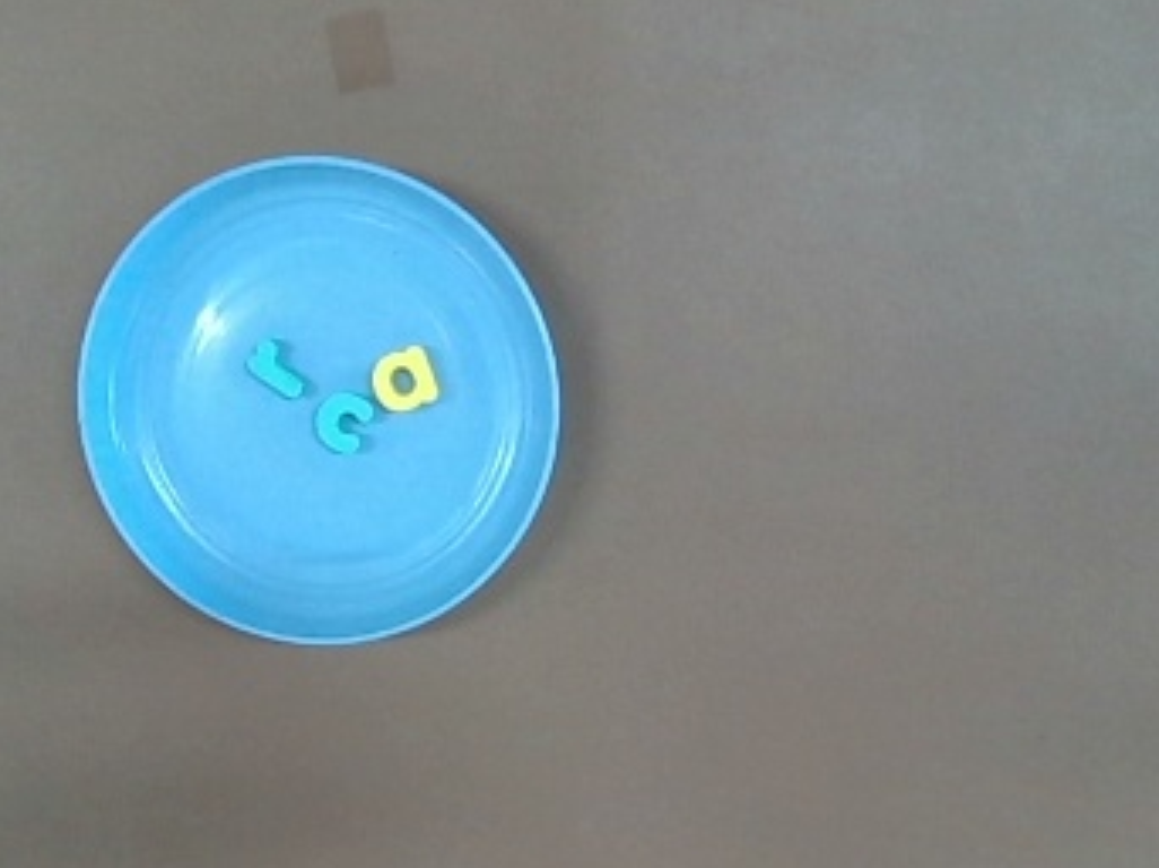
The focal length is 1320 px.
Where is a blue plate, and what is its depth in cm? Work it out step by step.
Pixel: (208, 493)
Edge pixels: (320, 157), (320, 642)
Apparent size = 642 − 157 = 485 px
Physical size ≈ 19.8 cm
Depth = focal length × physical size ÷ apparent size = 1320 × 19.8 ÷ 485 = 53.9 cm
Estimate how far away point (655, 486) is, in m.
0.56
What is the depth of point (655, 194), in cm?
53.6
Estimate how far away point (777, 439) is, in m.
0.55
